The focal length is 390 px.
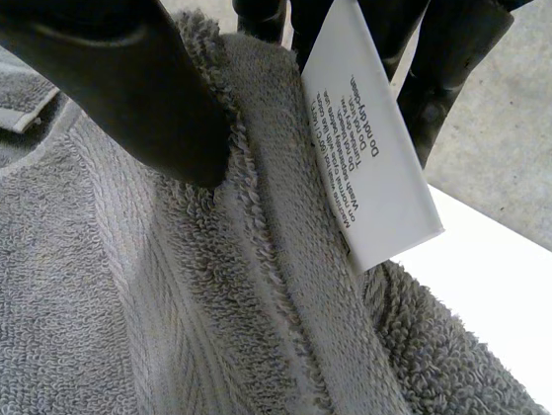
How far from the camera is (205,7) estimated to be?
25.78 inches

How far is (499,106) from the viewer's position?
492mm

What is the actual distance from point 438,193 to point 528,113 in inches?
5.56

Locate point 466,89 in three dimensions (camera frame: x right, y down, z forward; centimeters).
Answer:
(24.6, -15.2, 50.6)

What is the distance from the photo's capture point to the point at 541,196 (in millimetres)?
497

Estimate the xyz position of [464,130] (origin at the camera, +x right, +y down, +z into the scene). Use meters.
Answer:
(0.249, -0.101, 0.519)

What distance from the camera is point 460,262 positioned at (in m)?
0.424

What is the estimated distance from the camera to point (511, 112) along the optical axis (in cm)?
48.8

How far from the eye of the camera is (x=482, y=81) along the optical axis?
0.494 m

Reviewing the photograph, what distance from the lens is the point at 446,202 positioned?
527mm

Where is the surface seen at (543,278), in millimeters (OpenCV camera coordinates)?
(307, 81, 450)

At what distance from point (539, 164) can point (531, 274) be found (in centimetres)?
14.0

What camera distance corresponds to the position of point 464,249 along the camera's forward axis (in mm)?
445

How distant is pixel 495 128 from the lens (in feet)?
1.643

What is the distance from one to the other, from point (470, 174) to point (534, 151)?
0.251 ft

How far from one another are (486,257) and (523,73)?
0.742 ft
